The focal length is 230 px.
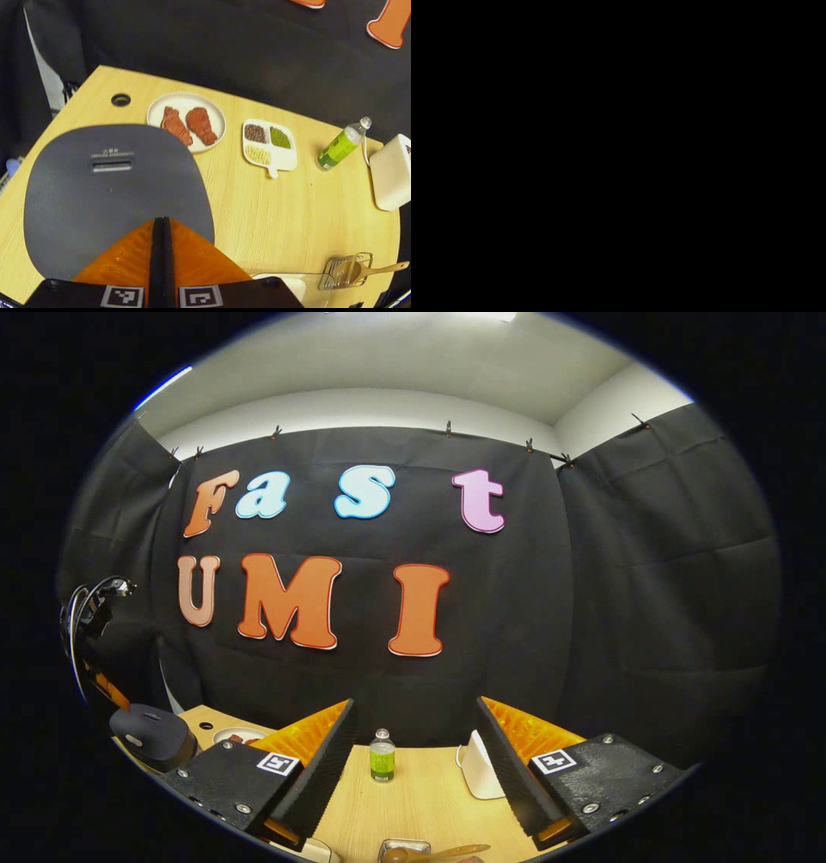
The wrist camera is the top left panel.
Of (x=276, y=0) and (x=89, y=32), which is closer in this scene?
(x=276, y=0)

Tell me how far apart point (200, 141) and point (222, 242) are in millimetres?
276

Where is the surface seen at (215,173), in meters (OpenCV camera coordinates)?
(0.024, 0.052, 0.519)

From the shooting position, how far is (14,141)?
86.5 centimetres

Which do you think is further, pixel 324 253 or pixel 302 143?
pixel 302 143

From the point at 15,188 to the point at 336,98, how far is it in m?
0.957

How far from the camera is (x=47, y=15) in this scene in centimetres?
54.7

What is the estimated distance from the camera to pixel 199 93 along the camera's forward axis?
2.238 ft

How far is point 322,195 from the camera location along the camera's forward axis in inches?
22.26

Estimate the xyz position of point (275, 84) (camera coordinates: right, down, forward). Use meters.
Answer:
(0.217, -0.225, 0.634)

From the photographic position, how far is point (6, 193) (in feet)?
1.269

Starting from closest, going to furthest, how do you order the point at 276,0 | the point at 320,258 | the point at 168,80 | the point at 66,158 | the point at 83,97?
the point at 66,158 < the point at 276,0 < the point at 320,258 < the point at 83,97 < the point at 168,80

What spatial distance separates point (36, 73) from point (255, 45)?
39.63 inches

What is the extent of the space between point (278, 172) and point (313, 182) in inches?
4.89

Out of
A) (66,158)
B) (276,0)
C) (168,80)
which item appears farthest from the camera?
(168,80)

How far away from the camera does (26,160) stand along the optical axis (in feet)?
1.448

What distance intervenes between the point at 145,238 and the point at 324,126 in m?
0.776

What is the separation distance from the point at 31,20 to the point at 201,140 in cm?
85.9

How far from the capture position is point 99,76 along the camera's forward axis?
0.660 metres

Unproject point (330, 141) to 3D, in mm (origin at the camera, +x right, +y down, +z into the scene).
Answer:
(430, -35, 693)

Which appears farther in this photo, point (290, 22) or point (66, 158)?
point (290, 22)

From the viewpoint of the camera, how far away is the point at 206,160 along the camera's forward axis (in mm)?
539

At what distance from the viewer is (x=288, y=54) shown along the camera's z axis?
521 millimetres
